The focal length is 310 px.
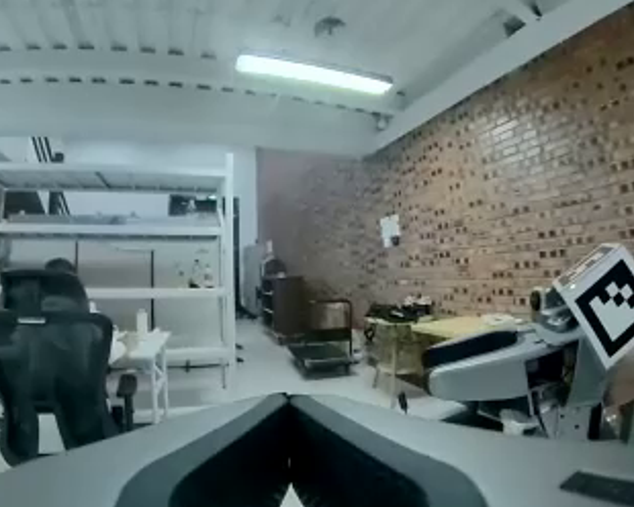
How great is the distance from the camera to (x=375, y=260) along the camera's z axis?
139.24 inches

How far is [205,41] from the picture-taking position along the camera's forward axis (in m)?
1.977

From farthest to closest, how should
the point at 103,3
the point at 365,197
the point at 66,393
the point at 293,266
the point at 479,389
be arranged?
the point at 293,266 → the point at 365,197 → the point at 103,3 → the point at 66,393 → the point at 479,389

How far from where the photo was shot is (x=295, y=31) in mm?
1994

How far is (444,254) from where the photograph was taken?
2592mm

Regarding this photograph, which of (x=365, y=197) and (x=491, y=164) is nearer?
(x=491, y=164)

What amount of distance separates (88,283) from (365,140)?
3.560 metres

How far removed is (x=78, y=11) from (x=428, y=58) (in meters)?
2.816

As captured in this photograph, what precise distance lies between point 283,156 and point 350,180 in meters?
2.883

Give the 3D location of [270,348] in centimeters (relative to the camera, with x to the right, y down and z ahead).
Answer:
(-66.6, 141.4, 443.4)

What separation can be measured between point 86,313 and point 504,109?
2.720m

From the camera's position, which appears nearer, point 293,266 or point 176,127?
point 176,127

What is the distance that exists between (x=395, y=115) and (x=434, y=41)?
3.143 ft

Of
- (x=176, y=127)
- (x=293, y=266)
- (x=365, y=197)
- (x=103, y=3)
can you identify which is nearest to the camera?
(x=103, y=3)

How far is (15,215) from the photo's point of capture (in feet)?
8.003

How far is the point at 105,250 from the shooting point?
3054 millimetres

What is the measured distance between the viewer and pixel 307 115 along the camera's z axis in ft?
10.031

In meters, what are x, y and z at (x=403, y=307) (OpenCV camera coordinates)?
(0.765, 0.480, 2.677)

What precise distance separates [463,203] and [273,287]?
3066 mm

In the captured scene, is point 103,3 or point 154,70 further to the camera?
point 154,70

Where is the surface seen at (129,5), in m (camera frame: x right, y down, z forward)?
(-1.225, -1.657, 1.457)

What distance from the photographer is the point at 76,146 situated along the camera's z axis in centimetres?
416.0

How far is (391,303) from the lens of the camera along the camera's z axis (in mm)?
3258
